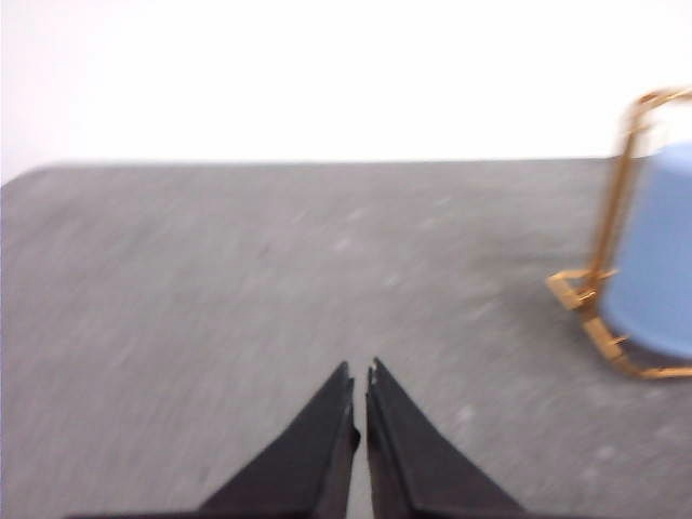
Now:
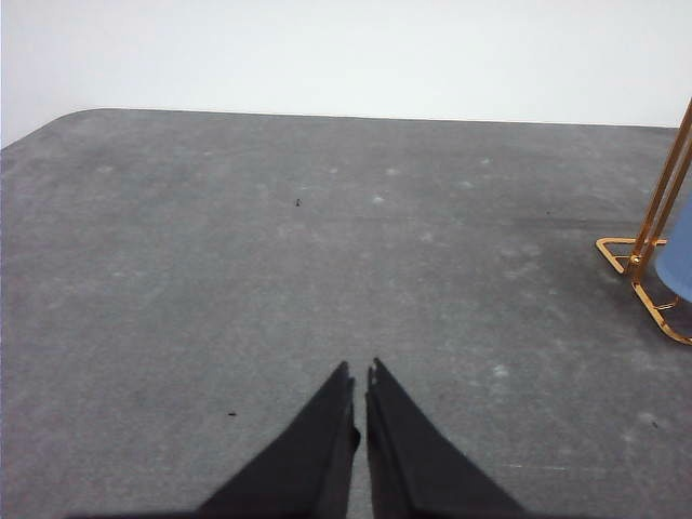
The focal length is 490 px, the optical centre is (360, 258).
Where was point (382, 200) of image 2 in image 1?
[346, 245]
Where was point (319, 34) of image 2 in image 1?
[279, 85]
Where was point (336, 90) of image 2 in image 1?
[298, 137]
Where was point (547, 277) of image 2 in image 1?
[507, 315]
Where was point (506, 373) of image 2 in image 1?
[473, 414]
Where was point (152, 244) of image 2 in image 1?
[120, 303]
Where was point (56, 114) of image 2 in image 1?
[16, 169]
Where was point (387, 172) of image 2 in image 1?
[350, 216]
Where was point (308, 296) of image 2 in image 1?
[279, 348]
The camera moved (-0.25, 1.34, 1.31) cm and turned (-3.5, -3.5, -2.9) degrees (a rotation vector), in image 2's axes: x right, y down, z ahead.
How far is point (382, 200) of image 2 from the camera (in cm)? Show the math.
In image 1: (346, 245)
Lens distortion: small
Without the rotation = (346, 245) rotated by (3.5, 3.5, 2.9) degrees = (377, 215)
Shift in y = 215 − 200 = 15 px
Pixels from centre = 215 − 258 = -43 px
Depth = (focal length × move down − pixels from centre × move ahead) ÷ shift = (490 × 1.34 − (-43) × 1.31) ÷ 15 = (656.6 − (-56.33)) ÷ 15 = 712.93 ÷ 15 = 47.5 cm
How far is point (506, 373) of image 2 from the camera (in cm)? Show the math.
In image 1: (473, 414)
Lens distortion: small
Without the rotation = (473, 414) rotated by (3.5, 3.5, 2.9) degrees = (495, 390)
Shift in y = 390 − 373 = 17 px
Pixels from centre = 390 − 258 = 132 px
Depth = (focal length × move down − pixels from centre × move ahead) ÷ shift = (490 × 1.34 − 132 × 1.31) ÷ 17 = (656.6 − 172.92) ÷ 17 = 483.68 ÷ 17 = 28.5 cm
